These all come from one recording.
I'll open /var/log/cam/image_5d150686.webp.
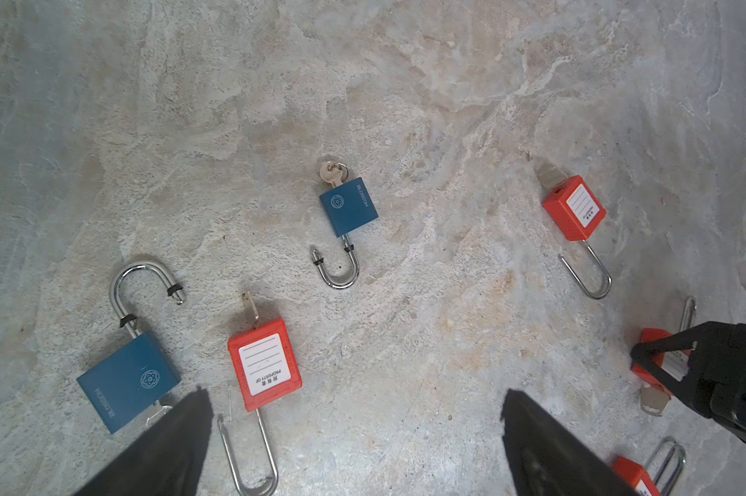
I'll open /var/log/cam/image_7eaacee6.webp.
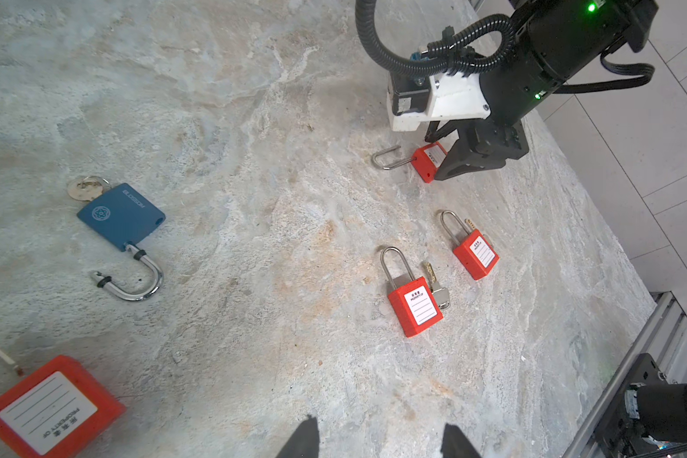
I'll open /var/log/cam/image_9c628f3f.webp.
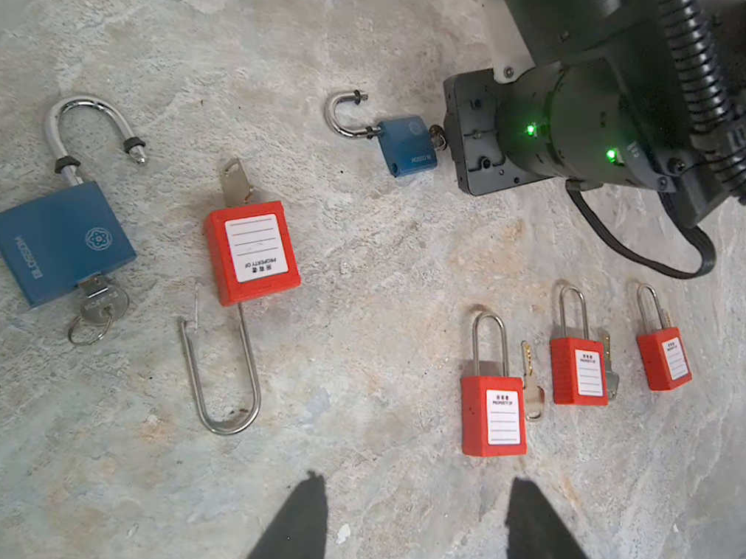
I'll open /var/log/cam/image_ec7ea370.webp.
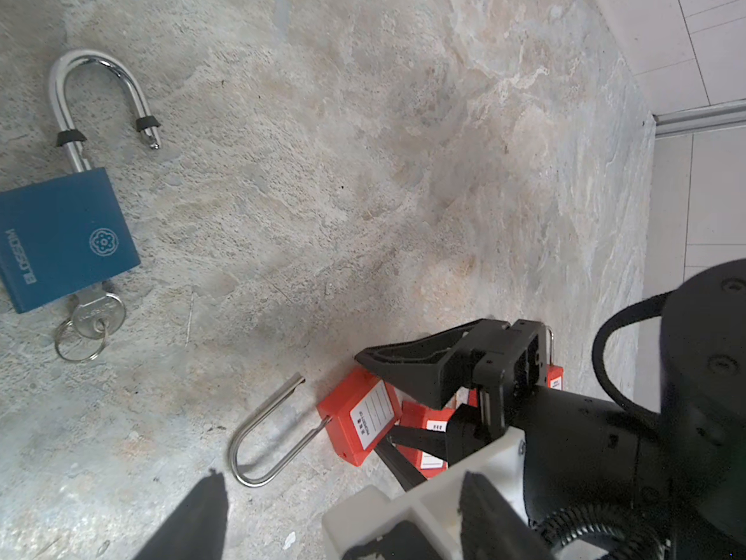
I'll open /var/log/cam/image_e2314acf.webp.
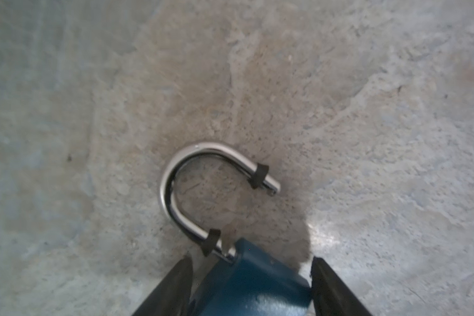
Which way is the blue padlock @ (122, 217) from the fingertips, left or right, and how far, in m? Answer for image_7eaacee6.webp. 0.181 m to the left
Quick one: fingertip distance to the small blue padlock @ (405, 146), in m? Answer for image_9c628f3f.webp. about 0.266 m
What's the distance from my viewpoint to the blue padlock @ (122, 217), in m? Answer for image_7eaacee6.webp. about 0.214 m
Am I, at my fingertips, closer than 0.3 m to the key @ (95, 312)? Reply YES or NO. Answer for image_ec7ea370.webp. YES
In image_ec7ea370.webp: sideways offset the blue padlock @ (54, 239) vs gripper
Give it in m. 0.101 m to the left
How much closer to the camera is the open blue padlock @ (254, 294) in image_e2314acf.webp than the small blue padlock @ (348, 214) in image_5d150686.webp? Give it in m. 0.180 m
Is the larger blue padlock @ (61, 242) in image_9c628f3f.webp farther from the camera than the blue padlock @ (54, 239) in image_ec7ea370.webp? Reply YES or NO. YES
